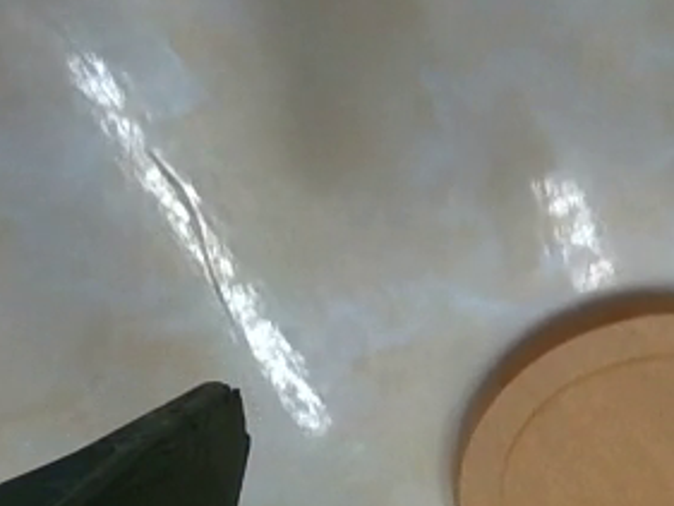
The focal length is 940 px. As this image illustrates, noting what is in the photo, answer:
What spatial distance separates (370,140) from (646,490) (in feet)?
0.339

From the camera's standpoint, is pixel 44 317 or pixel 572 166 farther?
pixel 44 317

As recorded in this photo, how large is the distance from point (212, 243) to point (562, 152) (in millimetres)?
71

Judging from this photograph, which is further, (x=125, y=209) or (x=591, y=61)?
(x=125, y=209)

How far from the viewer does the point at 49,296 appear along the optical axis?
0.199 metres

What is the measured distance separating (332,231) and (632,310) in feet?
0.209

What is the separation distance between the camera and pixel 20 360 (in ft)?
0.679

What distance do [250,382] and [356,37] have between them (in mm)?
78

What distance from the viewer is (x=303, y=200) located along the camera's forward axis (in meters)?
0.186

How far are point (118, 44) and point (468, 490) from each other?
0.384ft

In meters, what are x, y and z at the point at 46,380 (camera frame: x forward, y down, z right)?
(0.209, 0.027, -0.060)

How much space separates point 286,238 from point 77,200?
39 millimetres

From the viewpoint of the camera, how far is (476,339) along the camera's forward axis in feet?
0.650

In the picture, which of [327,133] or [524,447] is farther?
[524,447]

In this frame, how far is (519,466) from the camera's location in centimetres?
20.5

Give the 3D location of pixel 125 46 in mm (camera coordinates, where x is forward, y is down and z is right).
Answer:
(176, -36, -36)

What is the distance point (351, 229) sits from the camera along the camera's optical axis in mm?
188

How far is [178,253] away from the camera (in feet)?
0.634

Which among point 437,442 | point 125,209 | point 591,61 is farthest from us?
point 437,442

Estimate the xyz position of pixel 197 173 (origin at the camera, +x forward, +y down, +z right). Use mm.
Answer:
(185, -15, -25)

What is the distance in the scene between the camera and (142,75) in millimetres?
178

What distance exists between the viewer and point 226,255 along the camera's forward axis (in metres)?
0.193

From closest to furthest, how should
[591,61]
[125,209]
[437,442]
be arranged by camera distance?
1. [591,61]
2. [125,209]
3. [437,442]
